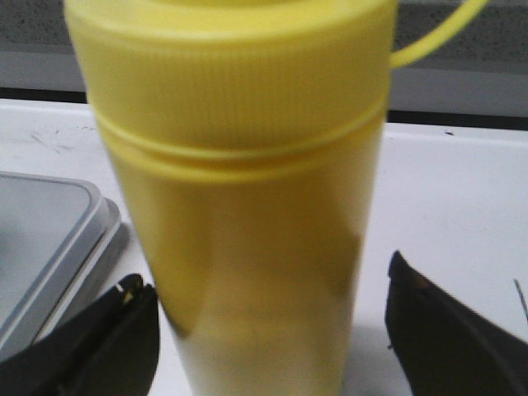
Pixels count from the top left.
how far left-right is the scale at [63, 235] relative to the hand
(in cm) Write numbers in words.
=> ten centimetres to the left
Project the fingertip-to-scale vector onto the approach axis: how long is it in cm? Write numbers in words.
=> eight centimetres
